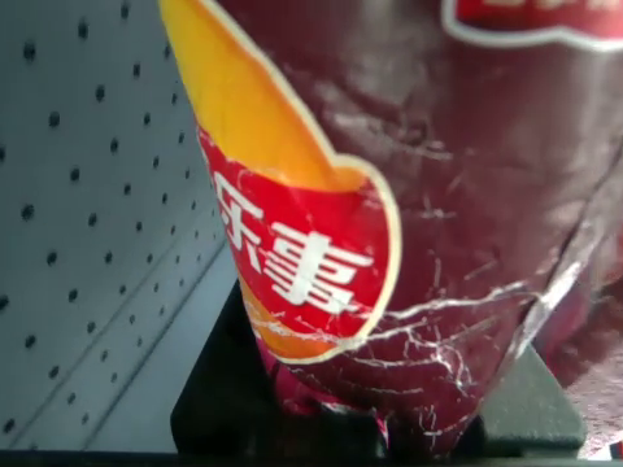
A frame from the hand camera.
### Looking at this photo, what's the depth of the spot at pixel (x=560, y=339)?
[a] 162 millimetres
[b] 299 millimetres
a

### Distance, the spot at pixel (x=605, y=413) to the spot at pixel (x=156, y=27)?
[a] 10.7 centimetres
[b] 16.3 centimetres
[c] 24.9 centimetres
c

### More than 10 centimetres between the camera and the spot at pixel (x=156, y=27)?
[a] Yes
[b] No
a

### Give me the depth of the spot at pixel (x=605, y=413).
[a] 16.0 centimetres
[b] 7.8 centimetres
a

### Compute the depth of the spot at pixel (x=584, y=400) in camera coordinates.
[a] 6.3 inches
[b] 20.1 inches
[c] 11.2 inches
a

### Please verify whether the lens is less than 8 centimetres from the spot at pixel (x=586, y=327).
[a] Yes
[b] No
b

